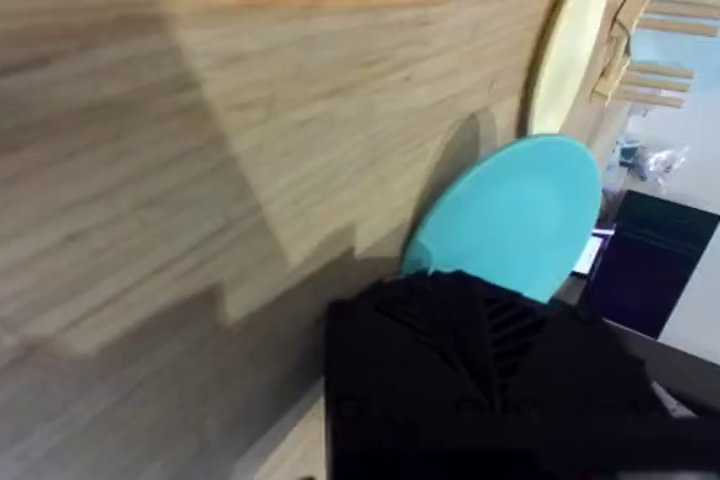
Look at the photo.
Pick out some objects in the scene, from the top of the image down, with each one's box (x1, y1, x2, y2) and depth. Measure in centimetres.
- pale yellow plate: [528, 0, 607, 135], 29.3 cm
- turquoise plate: [403, 135, 601, 303], 19.0 cm
- clear plastic bag: [627, 139, 688, 192], 216.6 cm

